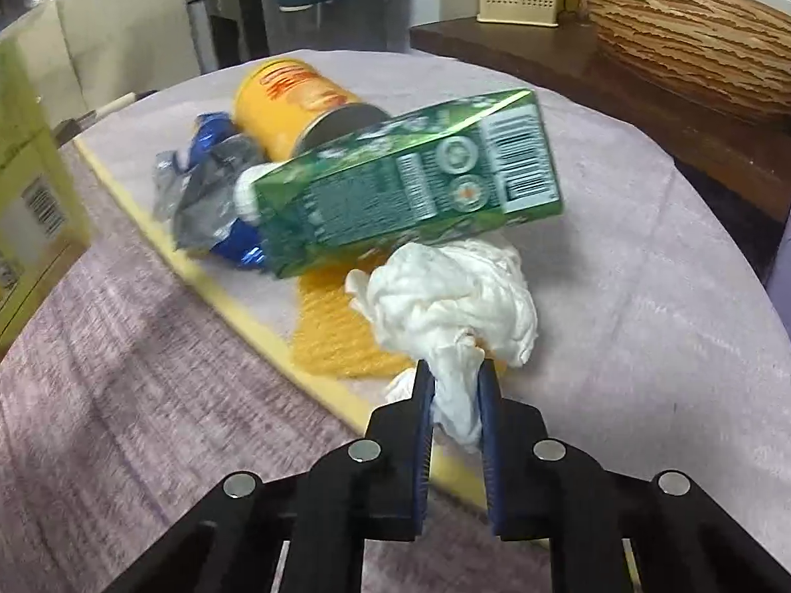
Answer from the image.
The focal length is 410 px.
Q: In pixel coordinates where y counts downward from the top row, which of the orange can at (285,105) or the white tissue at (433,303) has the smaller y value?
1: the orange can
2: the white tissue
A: 1
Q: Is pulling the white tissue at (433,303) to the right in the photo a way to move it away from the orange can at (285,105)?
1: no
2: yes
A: 2
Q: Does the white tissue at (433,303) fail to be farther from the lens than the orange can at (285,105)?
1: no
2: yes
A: 2
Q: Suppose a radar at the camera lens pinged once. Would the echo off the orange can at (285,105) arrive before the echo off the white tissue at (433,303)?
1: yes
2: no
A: 2
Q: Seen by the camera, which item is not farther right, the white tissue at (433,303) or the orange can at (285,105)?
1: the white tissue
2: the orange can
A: 2
